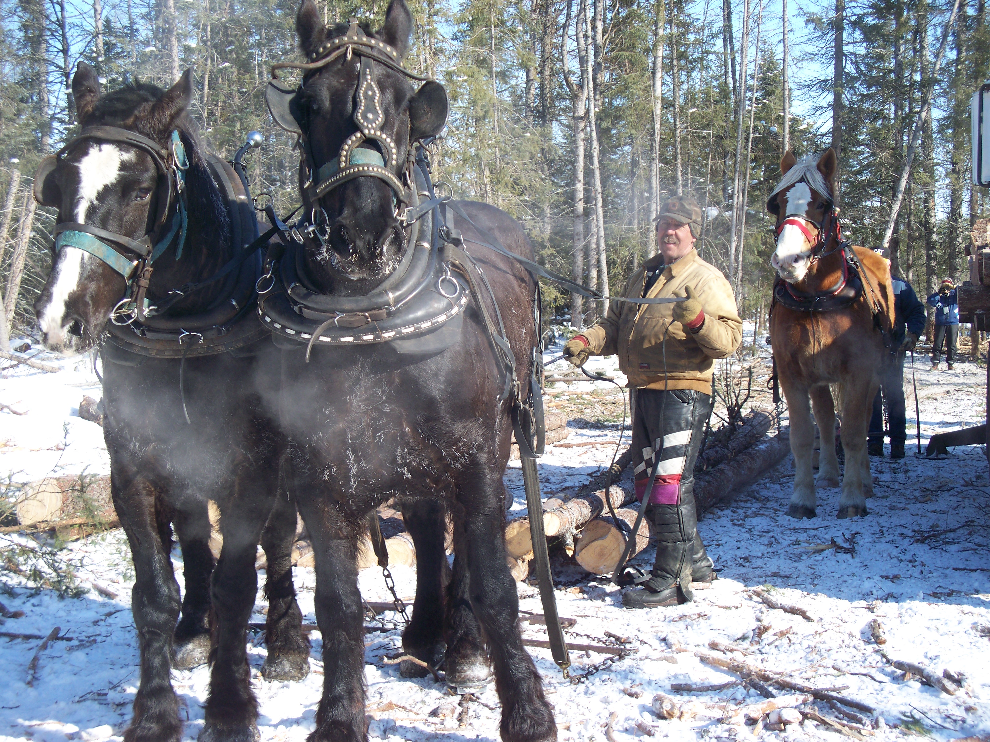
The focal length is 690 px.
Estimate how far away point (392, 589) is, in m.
3.582
